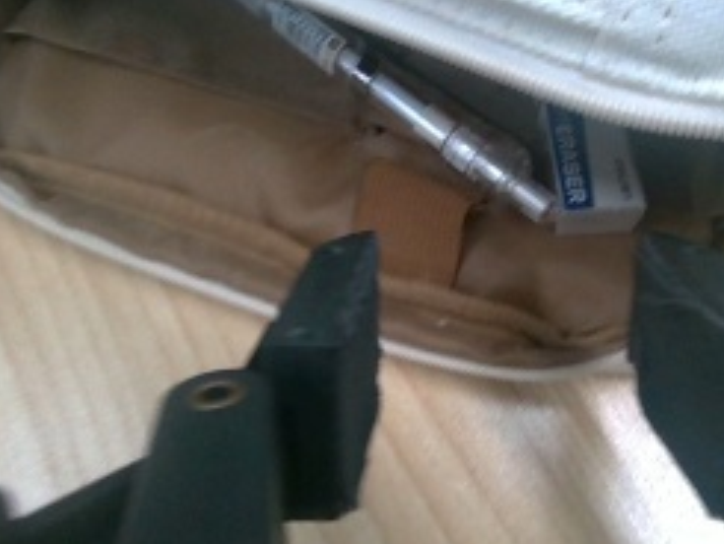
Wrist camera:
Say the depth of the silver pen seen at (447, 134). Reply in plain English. The camera sees the silver pen seen at (447, 134) at a depth of 14.6 centimetres.
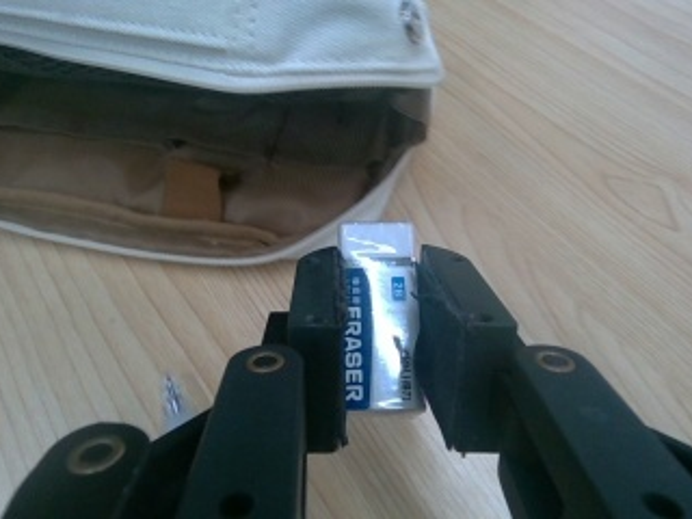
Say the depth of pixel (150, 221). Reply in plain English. The camera sees pixel (150, 221) at a depth of 17.5 centimetres.
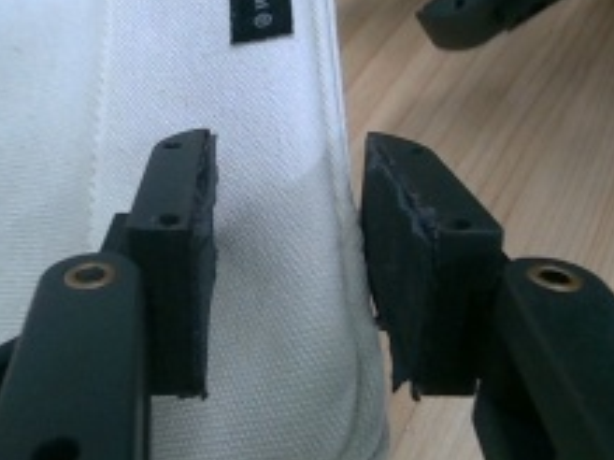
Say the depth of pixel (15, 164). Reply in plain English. The camera sees pixel (15, 164) at a depth of 14.2 centimetres.
